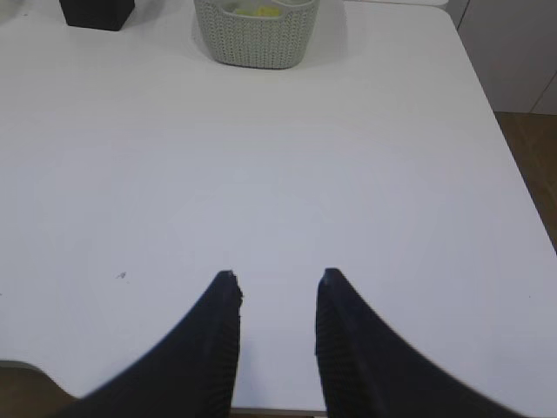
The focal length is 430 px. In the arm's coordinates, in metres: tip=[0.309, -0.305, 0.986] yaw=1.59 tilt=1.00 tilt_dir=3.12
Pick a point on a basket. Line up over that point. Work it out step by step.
Basket: pixel (257, 39)
Spot straight below the gripper: (251, 394)
Error right in the picture ≈ -0.002 m
Error up in the picture ≈ 0.385 m
Picture right, in the arm's axes = (cos(yaw), sin(yaw)) = (cos(1.59), sin(1.59)) = (-0.019, 1.000)
Picture up, in the arm's axes = (-sin(yaw), cos(yaw)) = (-1.000, -0.019)
Move = error right · picture right + error up · picture up = -0.002 · (-0.019, 1.000) + 0.385 · (-1.000, -0.019) = (-0.385, -0.009) m
Goal = tip + move = (0.309, -0.305) + (-0.385, -0.009) = (-0.076, -0.314) m
Length of the move = √((-0.385)² + (-0.009)²) = 0.385 m
Lined up before the move (within 0.02 m)? 0.385 ≥ 0.02, so no
